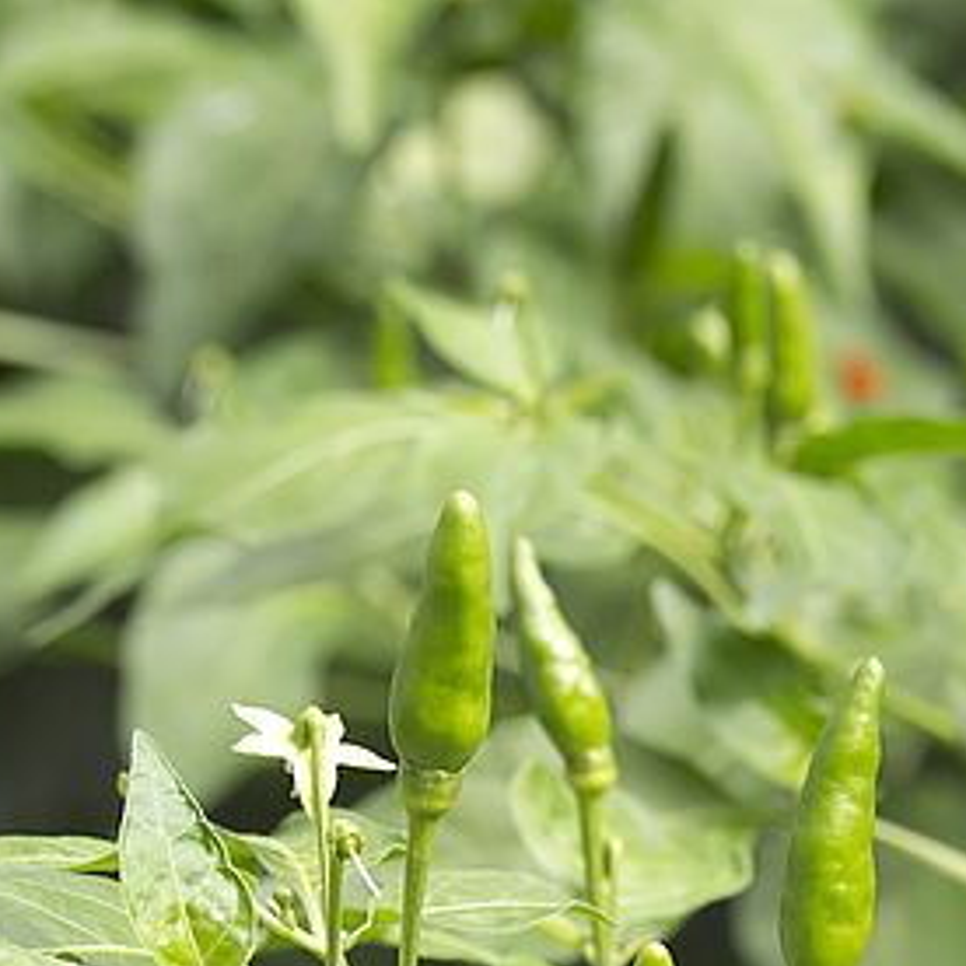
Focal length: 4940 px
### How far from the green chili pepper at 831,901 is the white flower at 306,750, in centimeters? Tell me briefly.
About 4.9 centimeters, straight-line.

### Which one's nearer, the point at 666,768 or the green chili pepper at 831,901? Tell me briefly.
Looks like the green chili pepper at 831,901.

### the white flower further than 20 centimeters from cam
Yes.

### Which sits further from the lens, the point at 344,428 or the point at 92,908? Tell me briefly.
The point at 344,428, by depth.

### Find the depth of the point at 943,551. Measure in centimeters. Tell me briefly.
58.2 centimeters from the camera.

